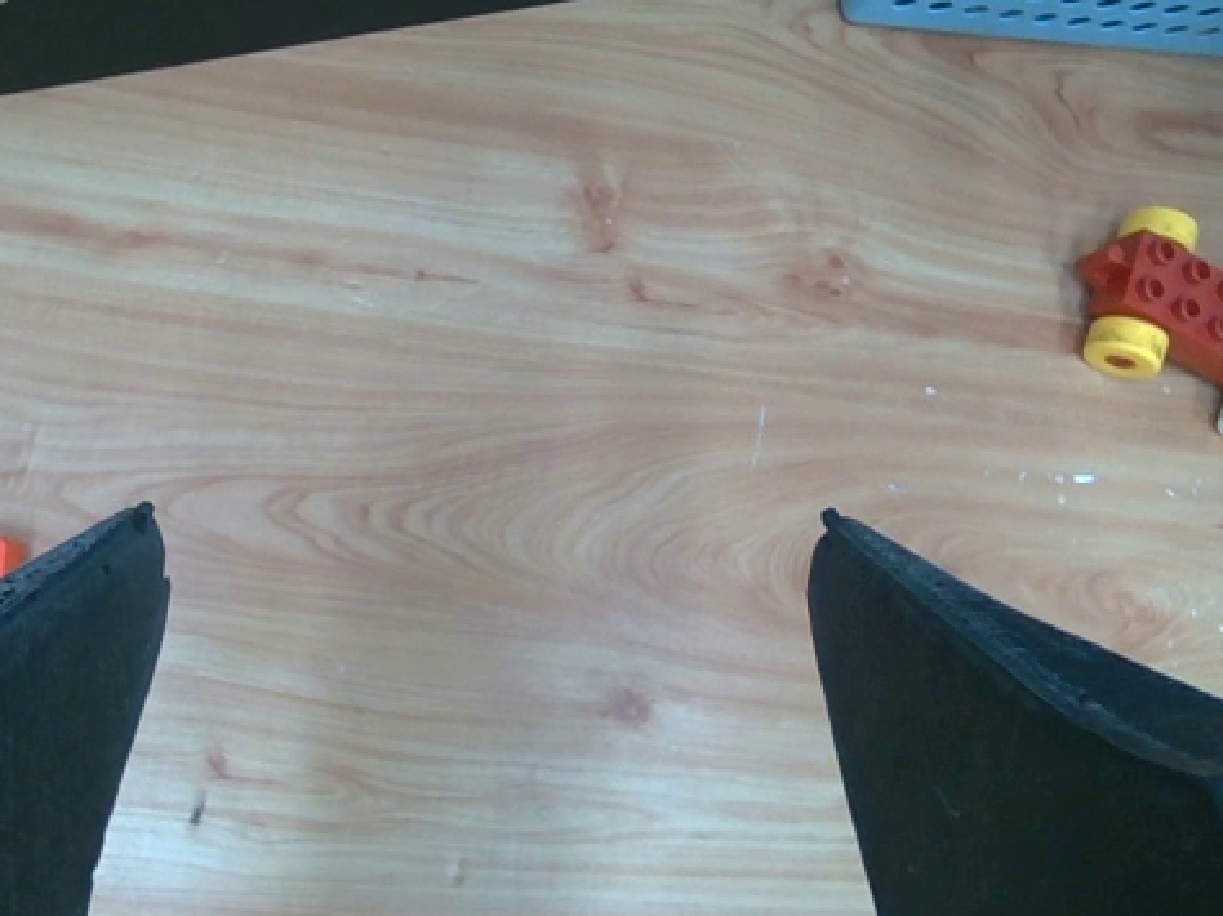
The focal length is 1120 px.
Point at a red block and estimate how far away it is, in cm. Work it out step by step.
Position in the image: (1149, 285)
Endpoints: (1169, 351), (1216, 268)
Apparent size = sqrt((1216 - 1169)^2 + (351 - 268)^2) = 95 px
True size ≈ 3.5 cm
Distance = focal length * true size / apparent size = 1120 * 3.5 / 95 = 41.3 cm
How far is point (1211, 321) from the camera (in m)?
0.41
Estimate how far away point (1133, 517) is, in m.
0.42
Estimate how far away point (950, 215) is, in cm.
42.5
